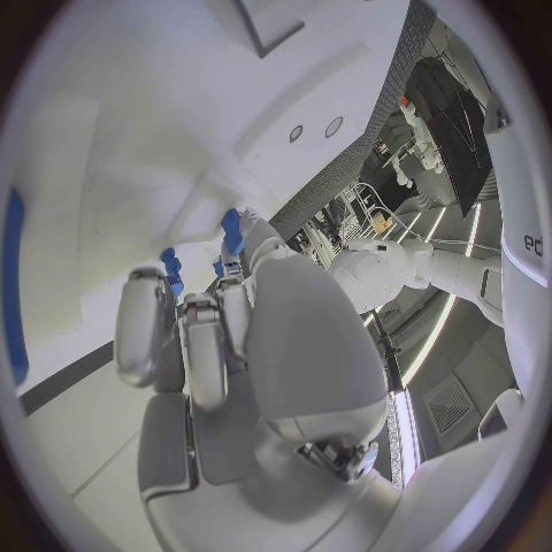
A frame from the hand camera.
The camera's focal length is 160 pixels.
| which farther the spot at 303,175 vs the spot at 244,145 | The spot at 303,175. |
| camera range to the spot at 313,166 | 17.4 cm. |
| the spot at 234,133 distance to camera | 7.3 cm. |
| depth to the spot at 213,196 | 10.6 cm. |
